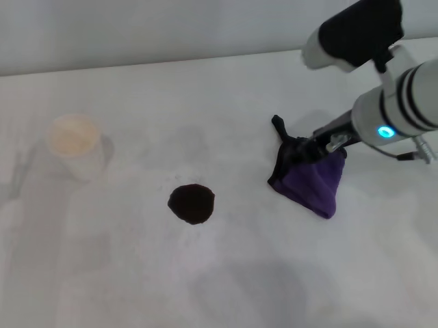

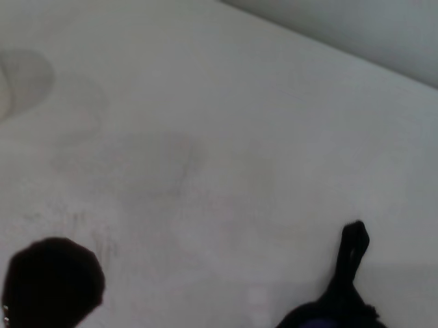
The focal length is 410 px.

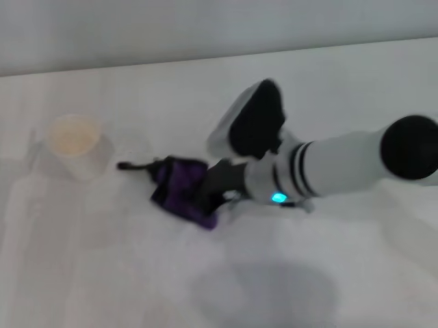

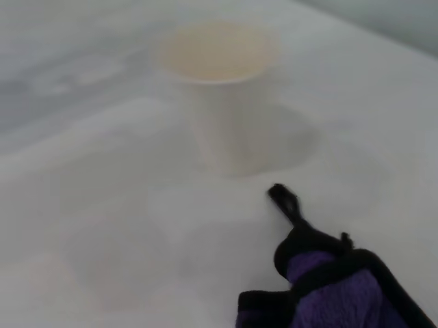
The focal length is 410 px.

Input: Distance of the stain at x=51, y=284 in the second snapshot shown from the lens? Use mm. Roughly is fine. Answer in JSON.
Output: {"result_mm": 281}
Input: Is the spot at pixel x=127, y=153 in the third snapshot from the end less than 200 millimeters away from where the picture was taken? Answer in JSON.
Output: {"result": false}
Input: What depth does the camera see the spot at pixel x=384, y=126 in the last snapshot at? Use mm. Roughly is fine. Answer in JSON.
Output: {"result_mm": 332}
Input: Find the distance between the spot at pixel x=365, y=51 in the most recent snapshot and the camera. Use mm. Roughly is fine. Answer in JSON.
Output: {"result_mm": 417}
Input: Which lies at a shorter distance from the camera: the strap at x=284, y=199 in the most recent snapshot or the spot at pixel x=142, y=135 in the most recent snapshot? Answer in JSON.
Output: {"result": "strap at x=284, y=199 in the most recent snapshot"}
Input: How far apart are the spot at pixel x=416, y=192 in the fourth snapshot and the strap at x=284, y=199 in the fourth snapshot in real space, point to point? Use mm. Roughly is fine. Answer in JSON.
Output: {"result_mm": 90}
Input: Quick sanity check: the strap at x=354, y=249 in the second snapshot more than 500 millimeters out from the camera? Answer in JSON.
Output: {"result": false}
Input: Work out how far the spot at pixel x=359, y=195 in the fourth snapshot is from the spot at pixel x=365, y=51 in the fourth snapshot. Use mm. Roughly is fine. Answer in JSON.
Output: {"result_mm": 197}
